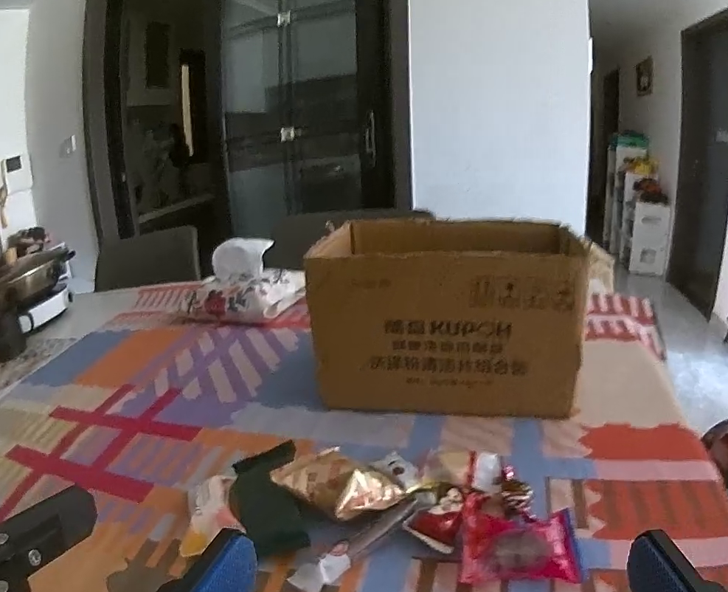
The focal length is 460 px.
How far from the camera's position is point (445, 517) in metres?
0.256

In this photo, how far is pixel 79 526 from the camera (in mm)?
119

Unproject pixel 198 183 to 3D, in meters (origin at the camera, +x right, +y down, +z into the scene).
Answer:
(-1.371, -0.970, 3.530)

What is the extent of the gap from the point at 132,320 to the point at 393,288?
63.7cm

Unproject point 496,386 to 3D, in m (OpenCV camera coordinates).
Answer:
(0.113, 0.076, 0.369)

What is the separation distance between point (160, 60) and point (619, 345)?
3261mm

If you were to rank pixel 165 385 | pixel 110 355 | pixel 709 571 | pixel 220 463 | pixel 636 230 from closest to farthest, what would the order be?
pixel 709 571 < pixel 220 463 < pixel 165 385 < pixel 110 355 < pixel 636 230

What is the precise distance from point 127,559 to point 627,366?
52.4 centimetres

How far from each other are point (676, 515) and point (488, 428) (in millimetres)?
177

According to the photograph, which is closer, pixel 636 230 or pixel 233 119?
pixel 233 119

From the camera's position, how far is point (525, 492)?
266 millimetres

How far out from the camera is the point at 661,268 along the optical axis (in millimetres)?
3153

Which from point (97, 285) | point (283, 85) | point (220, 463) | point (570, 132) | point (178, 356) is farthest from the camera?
point (283, 85)

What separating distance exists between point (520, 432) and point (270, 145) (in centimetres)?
168.3

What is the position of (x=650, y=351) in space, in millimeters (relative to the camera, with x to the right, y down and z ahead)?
(350, 56, 479)

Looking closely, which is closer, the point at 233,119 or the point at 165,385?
the point at 165,385

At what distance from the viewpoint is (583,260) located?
315 millimetres

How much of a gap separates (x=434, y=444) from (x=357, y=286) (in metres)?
0.145

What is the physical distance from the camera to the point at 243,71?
5.559ft

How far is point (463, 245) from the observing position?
0.477 meters

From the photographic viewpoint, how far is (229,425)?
0.419 meters

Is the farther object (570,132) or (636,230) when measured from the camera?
(636,230)

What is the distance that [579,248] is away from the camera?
14.33 inches
